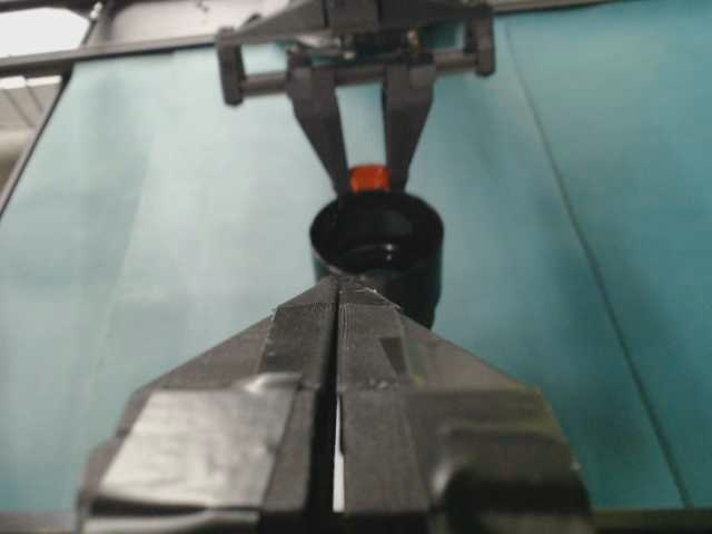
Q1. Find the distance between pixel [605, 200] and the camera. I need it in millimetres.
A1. 529 millimetres

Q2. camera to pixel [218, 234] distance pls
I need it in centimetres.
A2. 54.2 centimetres

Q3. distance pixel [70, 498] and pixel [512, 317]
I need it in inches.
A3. 11.3 inches

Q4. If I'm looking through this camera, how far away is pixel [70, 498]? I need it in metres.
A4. 0.389 metres

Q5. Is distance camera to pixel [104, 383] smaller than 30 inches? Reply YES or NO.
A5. YES

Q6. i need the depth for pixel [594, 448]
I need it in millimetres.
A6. 382 millimetres

